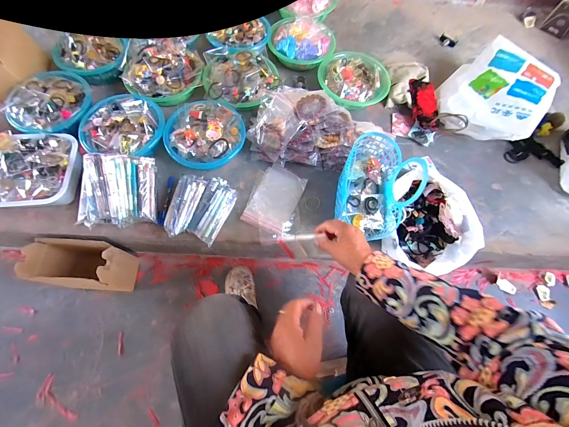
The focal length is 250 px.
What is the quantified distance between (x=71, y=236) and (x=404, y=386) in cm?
82.9

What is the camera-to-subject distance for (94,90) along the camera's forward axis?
2.723 ft

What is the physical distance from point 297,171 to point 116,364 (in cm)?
77.2

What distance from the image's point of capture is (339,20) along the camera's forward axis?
1118mm

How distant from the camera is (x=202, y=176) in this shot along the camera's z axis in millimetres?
751

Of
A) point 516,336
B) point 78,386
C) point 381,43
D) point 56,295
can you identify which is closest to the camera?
point 516,336

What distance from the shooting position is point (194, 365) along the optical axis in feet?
1.042

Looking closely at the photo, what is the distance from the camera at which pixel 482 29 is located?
116.8 cm

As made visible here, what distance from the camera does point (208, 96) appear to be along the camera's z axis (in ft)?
2.611

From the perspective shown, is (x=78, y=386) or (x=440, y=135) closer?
(x=78, y=386)

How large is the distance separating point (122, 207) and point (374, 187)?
0.646 m

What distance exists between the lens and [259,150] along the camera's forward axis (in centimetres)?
75.6

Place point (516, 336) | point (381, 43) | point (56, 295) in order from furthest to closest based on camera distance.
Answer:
point (381, 43)
point (56, 295)
point (516, 336)

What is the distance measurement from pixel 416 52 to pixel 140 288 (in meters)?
1.368

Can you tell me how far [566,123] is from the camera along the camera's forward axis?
36.33 inches

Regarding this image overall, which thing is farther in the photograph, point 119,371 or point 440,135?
point 440,135

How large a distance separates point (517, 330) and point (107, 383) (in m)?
0.930

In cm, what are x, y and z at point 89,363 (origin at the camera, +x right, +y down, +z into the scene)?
(-55.3, 42.6, 72.1)

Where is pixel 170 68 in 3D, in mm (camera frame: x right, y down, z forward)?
(-349, -444, 779)

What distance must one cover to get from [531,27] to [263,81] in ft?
4.490

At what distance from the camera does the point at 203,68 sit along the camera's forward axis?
829 millimetres

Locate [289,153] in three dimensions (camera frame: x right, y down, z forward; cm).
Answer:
(1.6, -17.8, 75.9)

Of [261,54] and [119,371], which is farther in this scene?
[261,54]
